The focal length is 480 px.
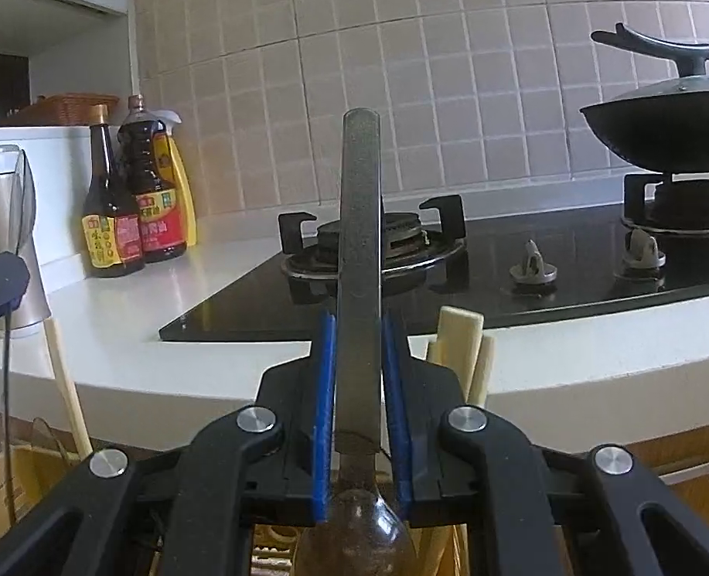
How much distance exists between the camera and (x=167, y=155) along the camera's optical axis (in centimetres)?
77.5

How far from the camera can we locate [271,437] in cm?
8.0

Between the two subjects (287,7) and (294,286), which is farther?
(287,7)

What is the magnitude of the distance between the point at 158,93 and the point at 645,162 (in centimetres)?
87.0

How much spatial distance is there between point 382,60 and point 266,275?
0.450 m

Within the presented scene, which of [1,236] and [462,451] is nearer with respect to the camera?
[462,451]

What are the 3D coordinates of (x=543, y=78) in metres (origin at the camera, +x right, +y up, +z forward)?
(0.326, 0.348, 0.708)

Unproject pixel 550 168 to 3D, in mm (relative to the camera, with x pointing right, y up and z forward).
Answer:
(338, 198, 752)

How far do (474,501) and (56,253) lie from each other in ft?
2.501

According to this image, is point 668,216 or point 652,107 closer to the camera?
point 652,107

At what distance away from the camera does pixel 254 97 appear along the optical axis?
0.814 m

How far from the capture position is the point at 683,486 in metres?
0.257

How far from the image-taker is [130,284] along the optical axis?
0.628 metres

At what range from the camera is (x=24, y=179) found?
0.415 m

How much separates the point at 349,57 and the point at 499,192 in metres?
0.353

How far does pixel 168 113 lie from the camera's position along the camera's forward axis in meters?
0.792

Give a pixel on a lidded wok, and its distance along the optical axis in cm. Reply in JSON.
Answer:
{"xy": [686, 114], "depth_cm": 36.3}

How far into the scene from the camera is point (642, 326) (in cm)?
27.4
